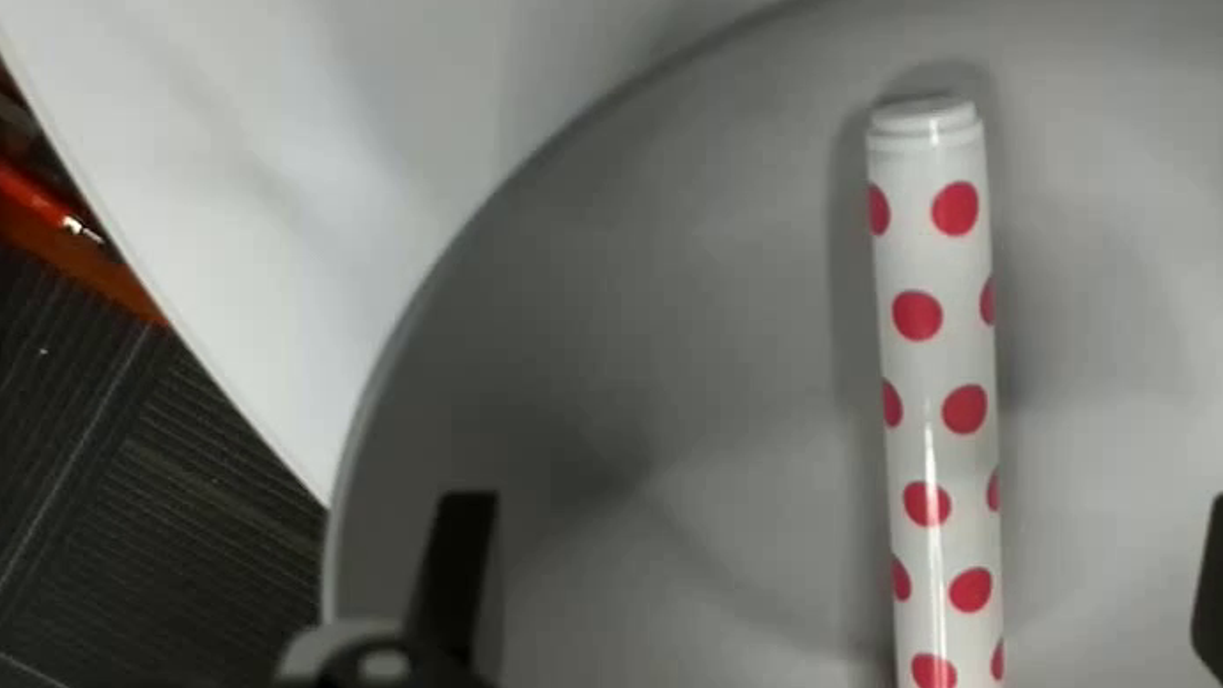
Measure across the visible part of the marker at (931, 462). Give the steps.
Physical size ≈ 1.8 cm
Edge pixels: (885, 465), (998, 459)
Size in the image = sqrt((998 - 885)^2 + (465 - 459)^2) = 113 px
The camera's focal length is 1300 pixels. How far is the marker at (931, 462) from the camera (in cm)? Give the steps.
Depth = focal length * physical size / size in the image = 1300 * 1.8 / 113 = 20.7 cm
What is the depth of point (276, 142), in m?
0.209
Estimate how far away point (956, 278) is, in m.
0.199
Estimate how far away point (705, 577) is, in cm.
23.2
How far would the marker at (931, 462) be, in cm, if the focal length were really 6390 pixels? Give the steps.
Depth = focal length * physical size / size in the image = 6390 * 1.8 / 113 = 101.8 cm
